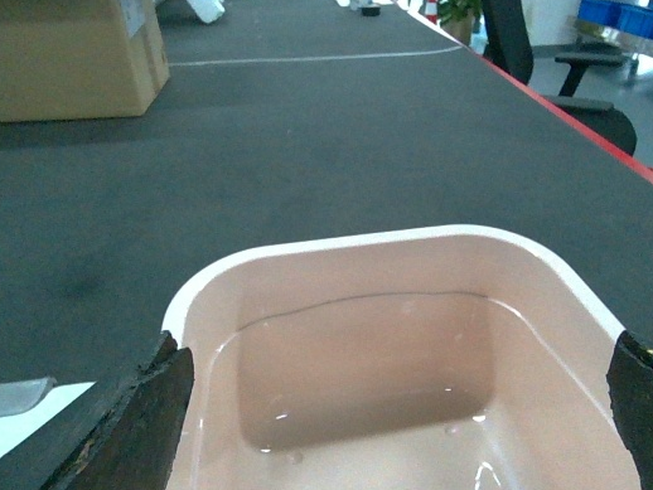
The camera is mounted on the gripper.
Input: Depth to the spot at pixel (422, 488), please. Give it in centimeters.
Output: 33.8 cm
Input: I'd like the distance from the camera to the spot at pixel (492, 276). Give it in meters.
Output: 0.331 m
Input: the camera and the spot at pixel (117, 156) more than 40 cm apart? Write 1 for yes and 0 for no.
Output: 1
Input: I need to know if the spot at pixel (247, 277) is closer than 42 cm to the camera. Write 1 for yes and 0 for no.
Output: 1
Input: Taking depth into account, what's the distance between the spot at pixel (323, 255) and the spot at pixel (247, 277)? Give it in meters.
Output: 0.048 m
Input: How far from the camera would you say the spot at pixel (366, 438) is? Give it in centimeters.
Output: 36.9 cm
